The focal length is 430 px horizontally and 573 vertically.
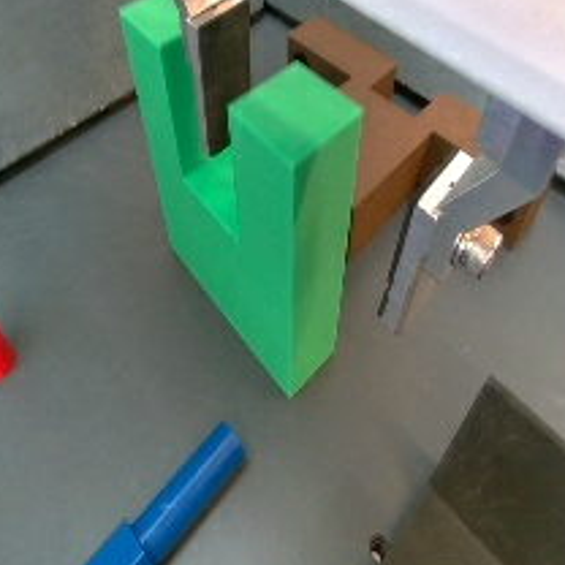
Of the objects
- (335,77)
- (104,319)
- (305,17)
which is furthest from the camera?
(305,17)

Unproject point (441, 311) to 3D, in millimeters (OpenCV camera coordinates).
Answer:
(81, 11, 218)

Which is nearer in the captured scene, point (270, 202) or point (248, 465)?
point (270, 202)

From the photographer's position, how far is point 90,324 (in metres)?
0.215

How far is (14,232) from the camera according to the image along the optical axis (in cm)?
24.9

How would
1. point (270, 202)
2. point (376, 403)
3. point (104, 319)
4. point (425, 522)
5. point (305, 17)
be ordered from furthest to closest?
1. point (305, 17)
2. point (104, 319)
3. point (376, 403)
4. point (425, 522)
5. point (270, 202)

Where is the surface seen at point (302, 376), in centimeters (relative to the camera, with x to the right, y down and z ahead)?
(0.9, 3.2, 19.2)

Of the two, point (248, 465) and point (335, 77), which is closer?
point (248, 465)

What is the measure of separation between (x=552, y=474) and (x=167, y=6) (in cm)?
19.1

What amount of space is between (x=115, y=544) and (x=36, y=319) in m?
0.114

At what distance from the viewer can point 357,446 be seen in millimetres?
183

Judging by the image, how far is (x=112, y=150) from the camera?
0.286 metres

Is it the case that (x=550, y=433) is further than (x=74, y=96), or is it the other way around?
(x=74, y=96)

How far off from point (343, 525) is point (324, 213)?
0.307 feet

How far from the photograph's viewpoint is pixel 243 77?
0.565 ft

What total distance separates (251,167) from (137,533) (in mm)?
105

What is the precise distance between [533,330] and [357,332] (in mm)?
88

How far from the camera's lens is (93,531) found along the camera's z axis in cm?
16.6

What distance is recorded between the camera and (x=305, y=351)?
0.181 metres

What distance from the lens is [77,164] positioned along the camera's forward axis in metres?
0.279

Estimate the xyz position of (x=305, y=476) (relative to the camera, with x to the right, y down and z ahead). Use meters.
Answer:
(0.010, 0.061, 0.176)

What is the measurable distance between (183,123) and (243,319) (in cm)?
7.0

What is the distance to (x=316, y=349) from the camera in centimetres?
18.8
